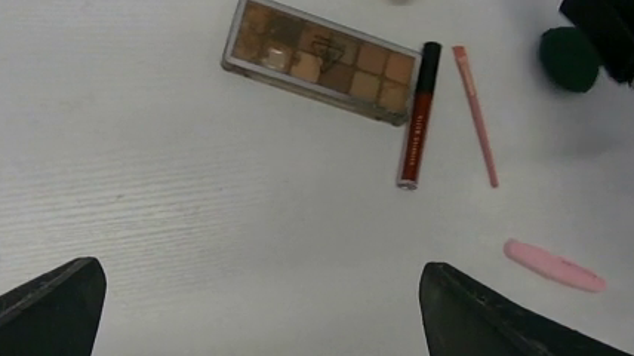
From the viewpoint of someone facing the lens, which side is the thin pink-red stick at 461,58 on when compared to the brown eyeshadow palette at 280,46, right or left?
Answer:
Left
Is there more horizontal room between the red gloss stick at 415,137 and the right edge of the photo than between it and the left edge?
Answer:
No
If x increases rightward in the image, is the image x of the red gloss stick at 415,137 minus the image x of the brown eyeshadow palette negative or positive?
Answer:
Positive
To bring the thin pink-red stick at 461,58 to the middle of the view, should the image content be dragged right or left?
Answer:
Left
